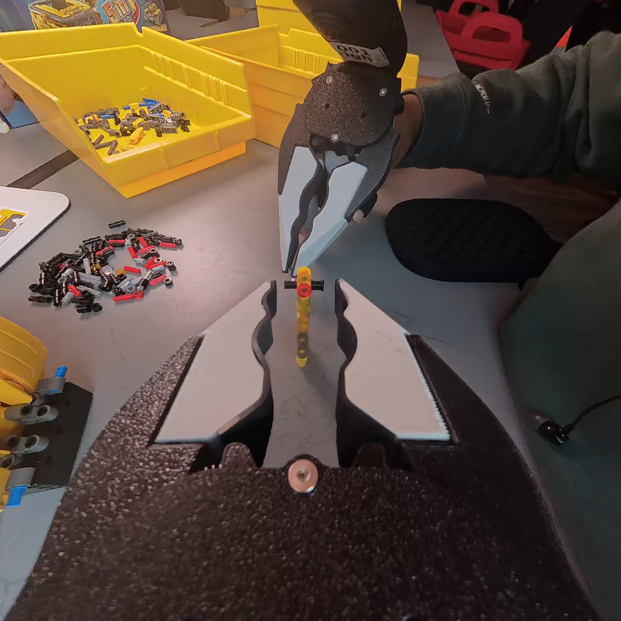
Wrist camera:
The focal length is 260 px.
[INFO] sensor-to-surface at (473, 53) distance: 82 cm.
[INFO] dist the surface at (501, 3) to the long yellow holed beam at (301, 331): 515 cm.
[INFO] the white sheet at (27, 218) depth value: 28 cm.
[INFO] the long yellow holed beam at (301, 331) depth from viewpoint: 17 cm.
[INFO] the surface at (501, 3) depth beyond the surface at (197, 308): 283 cm.
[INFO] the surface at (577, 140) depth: 27 cm.
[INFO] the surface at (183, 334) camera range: 22 cm.
